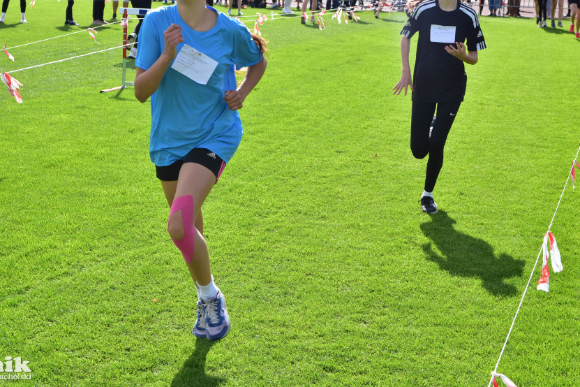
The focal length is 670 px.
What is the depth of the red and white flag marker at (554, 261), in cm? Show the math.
Opposite edges: (552, 233), (544, 291)
True size parallel to the image plane ≈ 32.0 cm
Size in the image = √((552 − 544)² + (291 − 233)²) = 59 px
Depth = focal length × true size ÷ size in the image = 670 × 32.0 ÷ 59 = 363.4 cm
